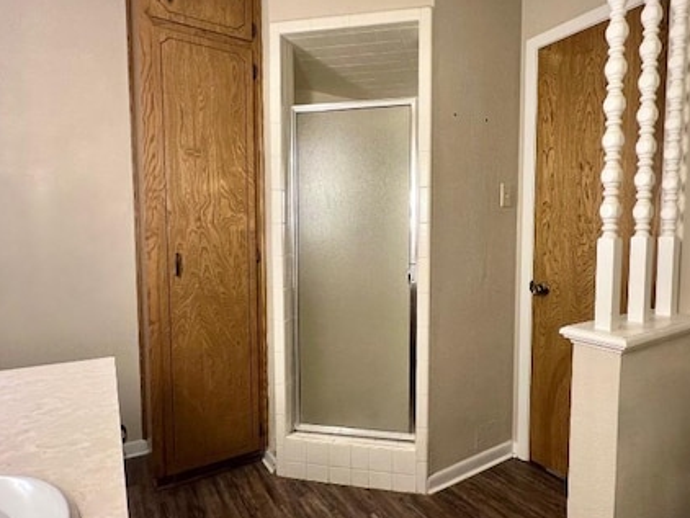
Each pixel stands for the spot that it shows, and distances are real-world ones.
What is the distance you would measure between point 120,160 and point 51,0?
0.74 metres

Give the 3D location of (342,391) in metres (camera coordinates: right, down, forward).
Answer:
(0.00, 0.67, 2.31)

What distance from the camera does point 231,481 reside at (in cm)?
222

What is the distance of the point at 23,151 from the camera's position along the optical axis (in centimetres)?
222

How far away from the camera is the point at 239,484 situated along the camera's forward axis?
2186 millimetres

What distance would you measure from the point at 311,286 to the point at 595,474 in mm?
1503

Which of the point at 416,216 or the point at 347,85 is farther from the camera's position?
the point at 347,85

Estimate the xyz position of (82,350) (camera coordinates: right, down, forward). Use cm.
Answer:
(-126, 45, 235)

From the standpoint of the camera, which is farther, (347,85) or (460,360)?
(347,85)

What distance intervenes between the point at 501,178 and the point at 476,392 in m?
1.06

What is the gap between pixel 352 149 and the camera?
88.6 inches

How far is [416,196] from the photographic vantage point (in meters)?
2.04

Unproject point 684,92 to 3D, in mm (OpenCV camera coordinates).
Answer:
(1016, -498, 1289)

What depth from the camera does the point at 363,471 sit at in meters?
2.11

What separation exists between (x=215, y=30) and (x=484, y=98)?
1.28m

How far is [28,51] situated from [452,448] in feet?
8.67

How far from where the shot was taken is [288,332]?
223 cm

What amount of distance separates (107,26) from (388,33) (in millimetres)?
1357

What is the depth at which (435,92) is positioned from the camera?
6.47 feet

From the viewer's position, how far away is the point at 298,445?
7.23 feet

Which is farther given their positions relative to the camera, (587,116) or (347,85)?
(347,85)
